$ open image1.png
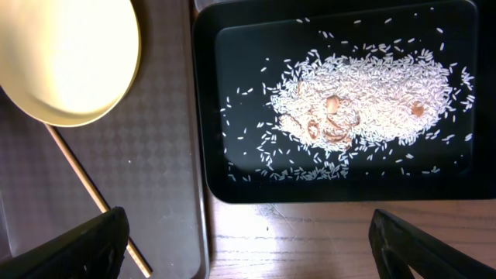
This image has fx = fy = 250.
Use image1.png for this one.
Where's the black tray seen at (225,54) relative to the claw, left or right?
Pretty sure it's left.
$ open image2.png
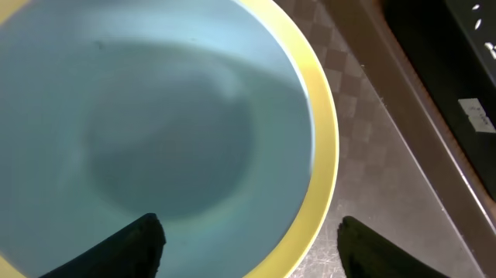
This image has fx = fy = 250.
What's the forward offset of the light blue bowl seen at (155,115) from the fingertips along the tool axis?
Looks like 5.8 cm.
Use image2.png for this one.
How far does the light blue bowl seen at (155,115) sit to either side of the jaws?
Should be 5.1 cm to the left.
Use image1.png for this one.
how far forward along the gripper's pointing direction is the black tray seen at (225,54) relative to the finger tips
Approx. 20.7 cm.
